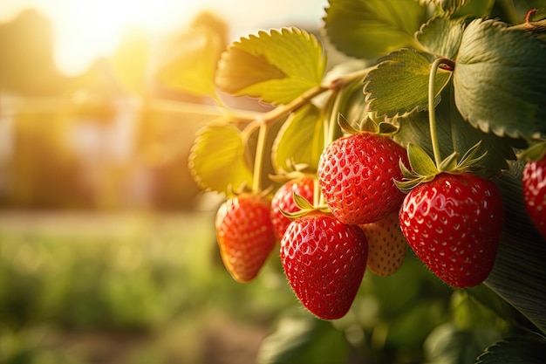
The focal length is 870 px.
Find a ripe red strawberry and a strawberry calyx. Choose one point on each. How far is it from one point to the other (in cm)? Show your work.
Ripe red strawberry: at (454, 226), depth ≈ 29.4 cm
Strawberry calyx: at (434, 168), depth ≈ 29.6 cm
Difference across the image ≈ 2.1 cm
Depth difference = 29.6 - 29.4 = 0.2 cm
Total distance = √(difference across the image² + depth difference²) = √(2.1² + 0.2²) = 2.1 cm
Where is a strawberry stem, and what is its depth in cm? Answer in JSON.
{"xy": [433, 106], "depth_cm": 28.6}
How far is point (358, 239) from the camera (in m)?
0.328
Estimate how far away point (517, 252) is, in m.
0.315
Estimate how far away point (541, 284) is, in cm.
31.2
